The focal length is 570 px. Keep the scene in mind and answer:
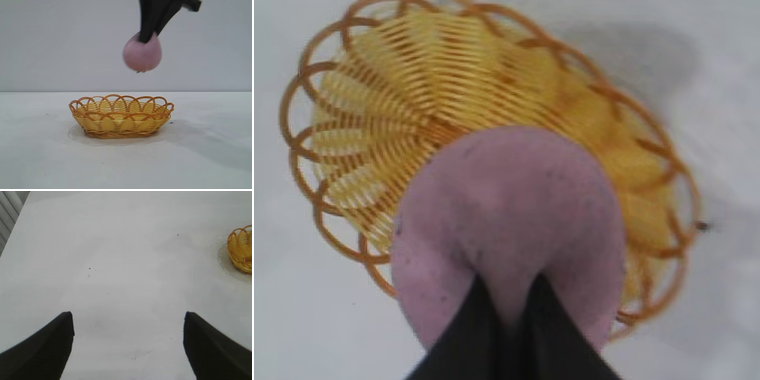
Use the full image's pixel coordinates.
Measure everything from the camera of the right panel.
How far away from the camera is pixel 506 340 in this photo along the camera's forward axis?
0.355 feet

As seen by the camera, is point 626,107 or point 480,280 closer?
point 480,280

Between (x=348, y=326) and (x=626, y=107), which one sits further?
(x=348, y=326)

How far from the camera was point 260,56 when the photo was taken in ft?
0.98

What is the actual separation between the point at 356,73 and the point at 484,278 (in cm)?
18.8

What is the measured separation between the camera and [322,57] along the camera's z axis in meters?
0.29

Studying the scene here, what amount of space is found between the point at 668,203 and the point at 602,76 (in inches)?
2.61

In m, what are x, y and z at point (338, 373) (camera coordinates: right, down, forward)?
(-0.090, 0.097, 0.315)

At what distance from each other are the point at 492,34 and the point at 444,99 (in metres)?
0.04

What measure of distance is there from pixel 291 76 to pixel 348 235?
87mm

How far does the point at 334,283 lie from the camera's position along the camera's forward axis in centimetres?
31.0

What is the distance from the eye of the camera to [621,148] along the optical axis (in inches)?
10.08

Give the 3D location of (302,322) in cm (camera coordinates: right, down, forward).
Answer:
(-10.9, 7.1, 31.4)

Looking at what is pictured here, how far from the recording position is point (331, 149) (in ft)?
0.88

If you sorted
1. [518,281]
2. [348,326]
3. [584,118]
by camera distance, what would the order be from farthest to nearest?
[348,326], [584,118], [518,281]

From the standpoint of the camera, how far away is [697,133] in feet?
0.86

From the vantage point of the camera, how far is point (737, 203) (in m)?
0.26
